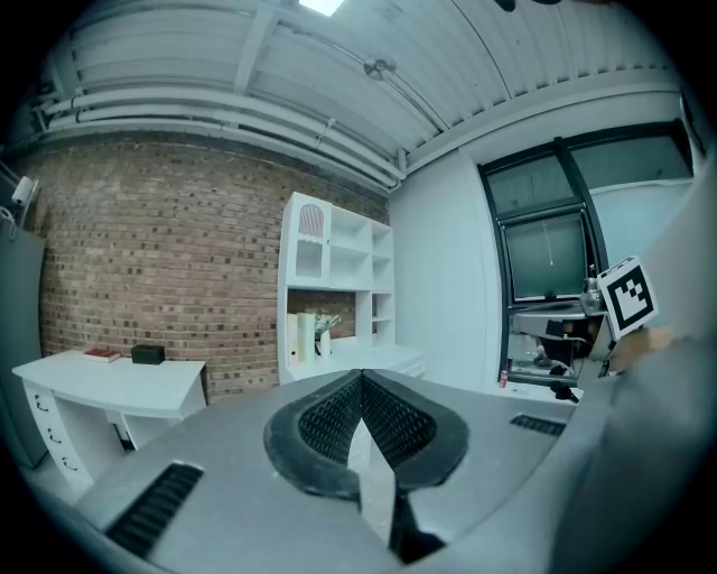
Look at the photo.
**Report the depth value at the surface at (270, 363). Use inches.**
About 44.8 in.

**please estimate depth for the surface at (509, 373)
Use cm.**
About 113.8 cm.

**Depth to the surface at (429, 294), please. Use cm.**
About 158.6 cm.

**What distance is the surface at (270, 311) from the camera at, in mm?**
About 1186 mm.

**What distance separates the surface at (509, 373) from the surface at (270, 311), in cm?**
About 210.8 cm.

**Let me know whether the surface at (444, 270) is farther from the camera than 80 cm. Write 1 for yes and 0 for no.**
1

